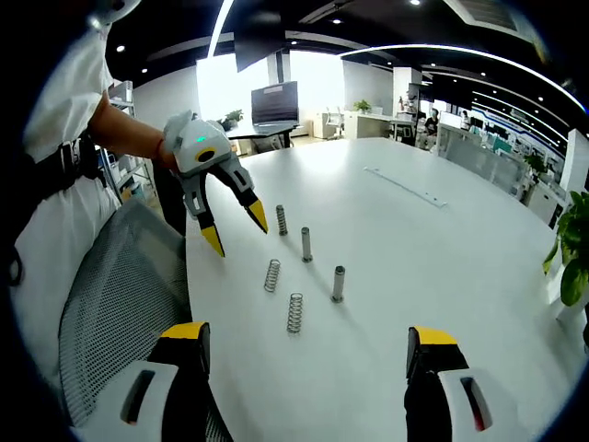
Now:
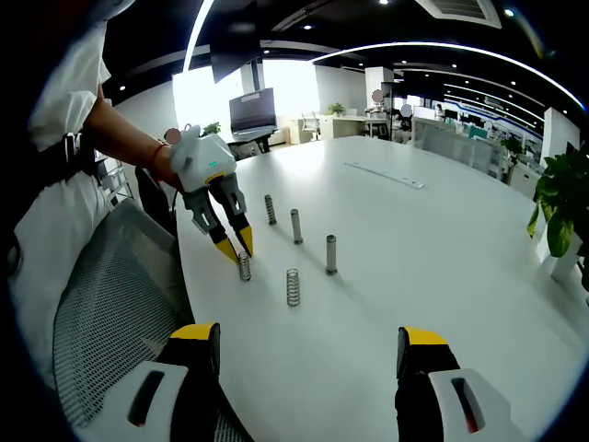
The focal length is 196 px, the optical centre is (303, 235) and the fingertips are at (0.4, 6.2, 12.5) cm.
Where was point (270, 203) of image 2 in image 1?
[281, 214]
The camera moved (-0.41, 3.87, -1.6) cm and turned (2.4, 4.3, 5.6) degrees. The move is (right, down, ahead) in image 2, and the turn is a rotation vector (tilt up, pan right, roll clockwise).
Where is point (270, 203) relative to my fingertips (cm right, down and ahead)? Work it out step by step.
Same point in image 1: (281, 214)
Lens distortion: small
With the camera's turn undone = (281, 214) rotated by (-2.4, -4.3, -5.6) degrees = (265, 225)
Shift in y = 225 - 203 = 22 px
Pixels from centre = 225 - 235 = -10 px
Depth = (focal length · move down - pixels from centre · move ahead) / shift = (196 · 3.87 - (-10) · (-1.6)) / 22 = (758.52 - 16) / 22 = 742.52 / 22 = 33.8 cm
Right of the camera = (x - centre x) · depth / focal length = (270 - 303) · 33.8 / 196 = -5.7 cm
Down from the camera = (y - centre y) · depth / focal length = (203 - 235) · 33.8 / 196 = -5.5 cm
From the fingertips = (right, down, depth) - fingertips = (-5.7, -5.5, 33.8) - (0.4, 6.2, 12.5) = (-6.1, -11.7, 21.3) cm
Between the fingers? no
